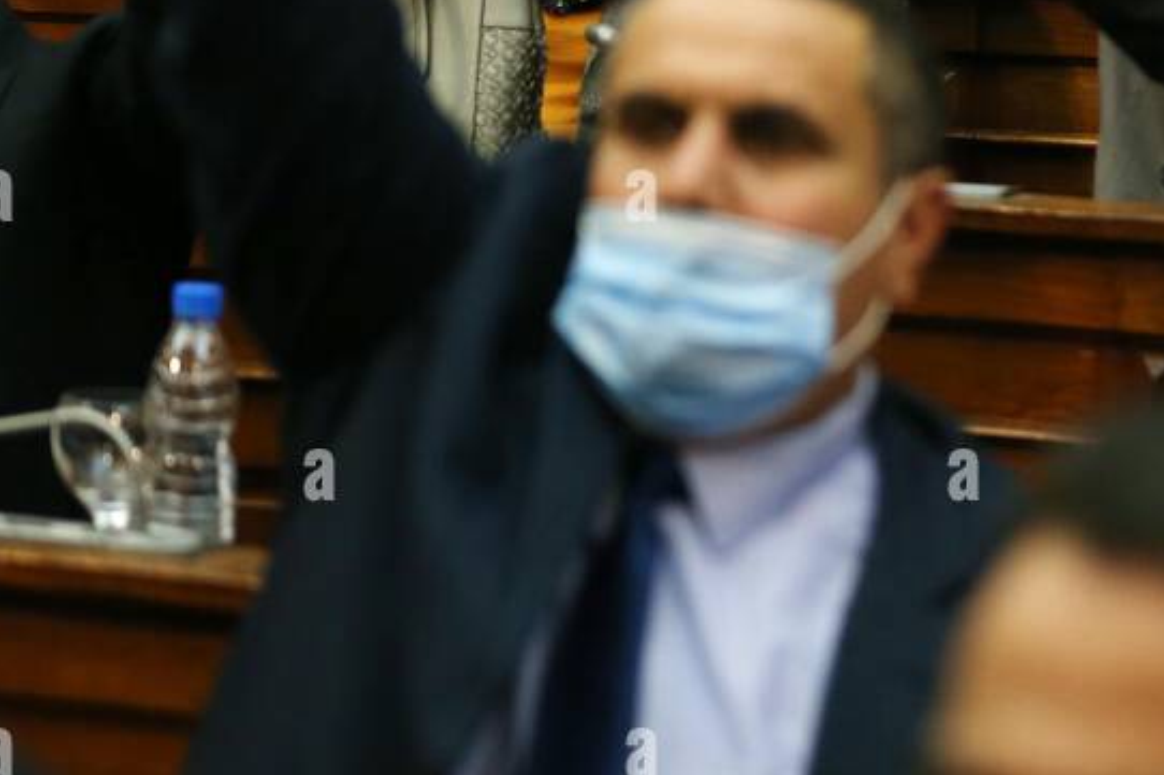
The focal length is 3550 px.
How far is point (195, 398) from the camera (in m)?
2.71
